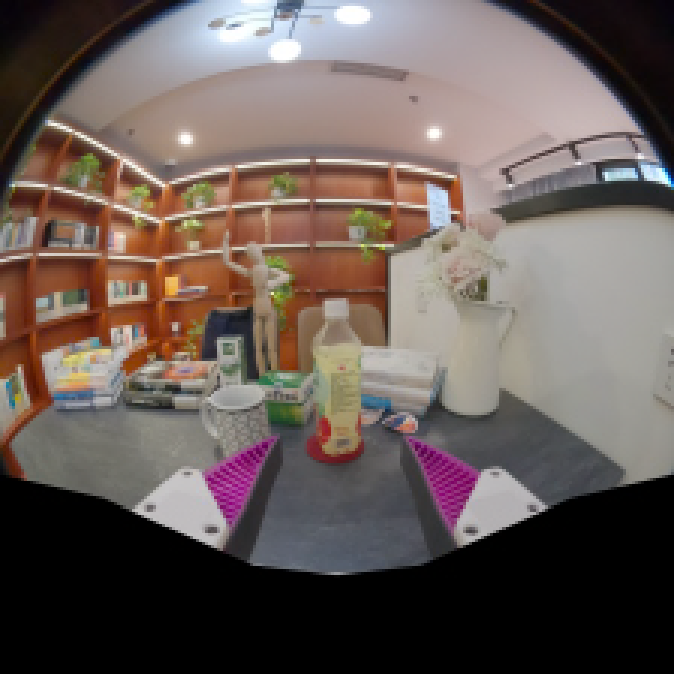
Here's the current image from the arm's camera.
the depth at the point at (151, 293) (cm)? 225.5 centimetres
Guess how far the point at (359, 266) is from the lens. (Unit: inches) 99.4 inches
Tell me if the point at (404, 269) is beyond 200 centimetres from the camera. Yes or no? no
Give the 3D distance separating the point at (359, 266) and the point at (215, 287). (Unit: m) 1.462 metres
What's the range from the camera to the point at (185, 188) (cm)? 214.2 centimetres
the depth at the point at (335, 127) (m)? 1.814 metres
